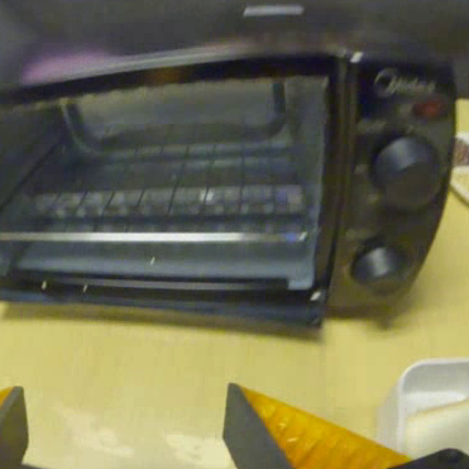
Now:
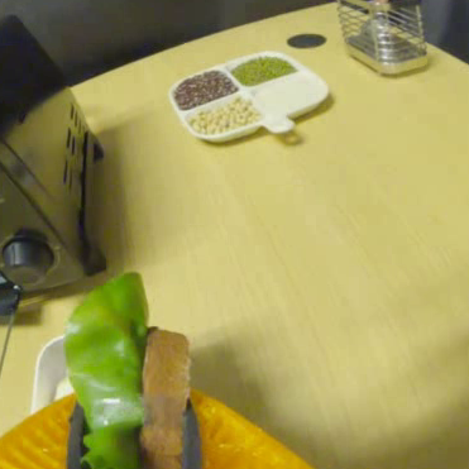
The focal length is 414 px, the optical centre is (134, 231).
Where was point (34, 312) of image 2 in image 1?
[314, 331]
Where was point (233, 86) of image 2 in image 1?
out of view
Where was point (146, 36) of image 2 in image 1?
hidden
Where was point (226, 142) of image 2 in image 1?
out of view
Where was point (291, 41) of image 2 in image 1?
out of view
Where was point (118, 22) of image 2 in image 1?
hidden
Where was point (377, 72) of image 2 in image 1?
out of view
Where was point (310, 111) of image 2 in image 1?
out of view
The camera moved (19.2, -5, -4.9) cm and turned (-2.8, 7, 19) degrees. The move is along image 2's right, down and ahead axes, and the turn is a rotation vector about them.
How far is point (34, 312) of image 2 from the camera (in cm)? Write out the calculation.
Same point in image 1: (314, 331)
Lens distortion: too large to triangulate
Estimated depth ≈ 32.8 cm
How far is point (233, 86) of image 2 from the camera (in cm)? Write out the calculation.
Same point in image 1: out of view, so can't triangulate
Estimated depth ≈ 41.7 cm
